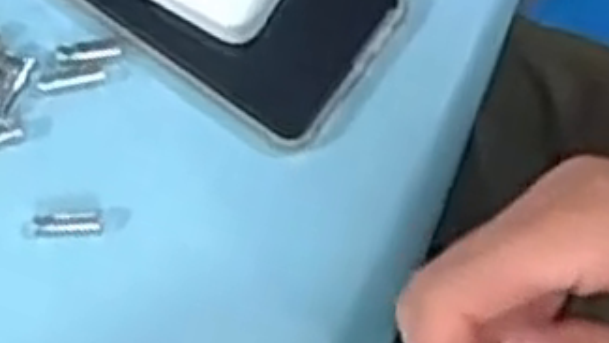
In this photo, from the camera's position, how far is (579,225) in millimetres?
319

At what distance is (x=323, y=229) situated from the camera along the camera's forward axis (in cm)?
50.9

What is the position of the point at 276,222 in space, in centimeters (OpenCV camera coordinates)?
(-1.1, 1.9, 50.9)

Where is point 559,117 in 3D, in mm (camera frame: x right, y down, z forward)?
(118, -25, 635)

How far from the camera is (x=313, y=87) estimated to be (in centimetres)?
52.2

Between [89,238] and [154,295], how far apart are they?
3.3 centimetres

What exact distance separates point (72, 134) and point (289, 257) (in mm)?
96

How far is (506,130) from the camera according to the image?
63.8 centimetres

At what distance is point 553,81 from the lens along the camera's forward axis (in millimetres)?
638

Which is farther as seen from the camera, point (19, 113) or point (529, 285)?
point (19, 113)

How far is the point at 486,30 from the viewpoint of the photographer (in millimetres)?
533

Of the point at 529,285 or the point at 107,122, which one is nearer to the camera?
the point at 529,285

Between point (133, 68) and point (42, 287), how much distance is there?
0.090 meters

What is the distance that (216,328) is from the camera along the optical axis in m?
0.501

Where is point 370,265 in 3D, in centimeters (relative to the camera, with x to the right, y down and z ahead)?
(2.4, 3.4, 50.8)

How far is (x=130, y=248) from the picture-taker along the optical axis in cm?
50.8

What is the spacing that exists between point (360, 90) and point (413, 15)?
0.037 meters

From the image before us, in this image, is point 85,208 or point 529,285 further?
point 85,208

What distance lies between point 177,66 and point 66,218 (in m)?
0.072

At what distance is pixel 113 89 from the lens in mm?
521

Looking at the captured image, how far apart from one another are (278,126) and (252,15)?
4.3 cm
